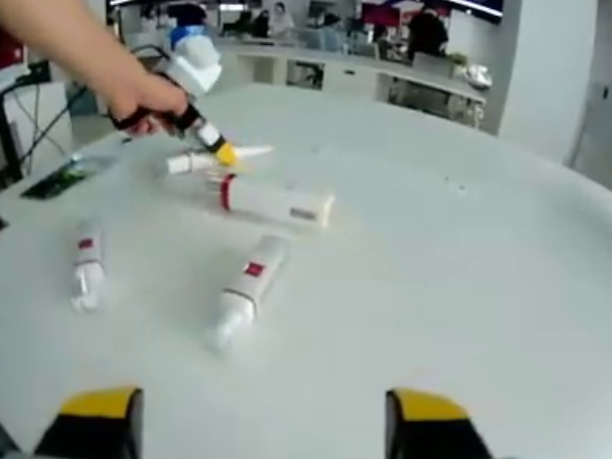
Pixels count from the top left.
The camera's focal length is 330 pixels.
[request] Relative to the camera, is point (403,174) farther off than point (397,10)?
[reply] No
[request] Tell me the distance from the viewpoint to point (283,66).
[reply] It's 3168 millimetres away.
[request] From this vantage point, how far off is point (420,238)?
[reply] It's roughly 376 millimetres from the lens.
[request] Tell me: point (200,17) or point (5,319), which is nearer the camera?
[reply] That's point (5,319).
